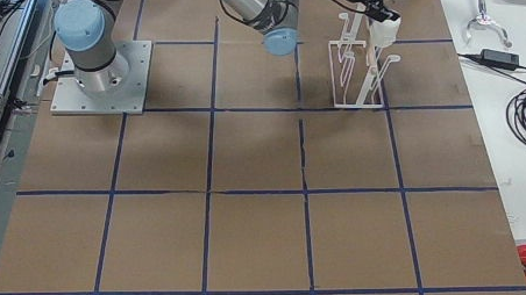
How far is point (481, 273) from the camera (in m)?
0.957
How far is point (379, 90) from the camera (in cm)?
119.9
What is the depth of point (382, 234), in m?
1.005
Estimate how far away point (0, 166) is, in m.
1.987
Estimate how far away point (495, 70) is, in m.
1.330
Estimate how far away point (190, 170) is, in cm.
109.0
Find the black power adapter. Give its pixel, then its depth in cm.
(506, 59), 133.2 cm
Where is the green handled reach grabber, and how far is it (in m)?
(482, 18), 1.419 m
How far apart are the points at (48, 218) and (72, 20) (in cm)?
48.0
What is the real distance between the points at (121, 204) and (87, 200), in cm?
8.5
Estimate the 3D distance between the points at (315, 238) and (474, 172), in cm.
44.1
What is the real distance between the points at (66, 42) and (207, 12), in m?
0.475
